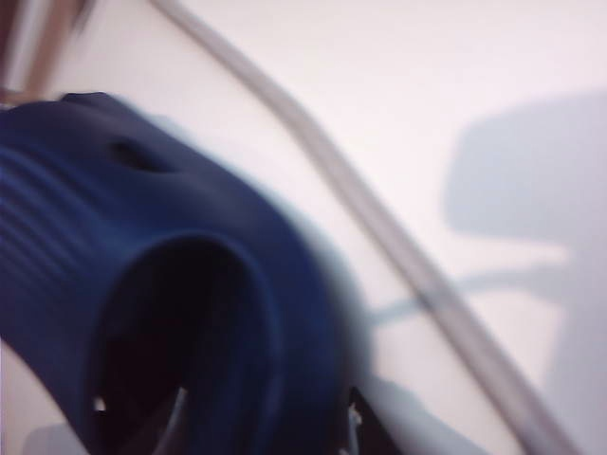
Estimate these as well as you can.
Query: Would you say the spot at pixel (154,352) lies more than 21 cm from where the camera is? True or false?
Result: false
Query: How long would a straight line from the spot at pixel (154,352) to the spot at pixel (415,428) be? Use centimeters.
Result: Best guess: 7.7 cm.
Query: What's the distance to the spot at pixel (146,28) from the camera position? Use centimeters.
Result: 25.4 cm from the camera.
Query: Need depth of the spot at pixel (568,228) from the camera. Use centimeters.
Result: 7.9 cm.
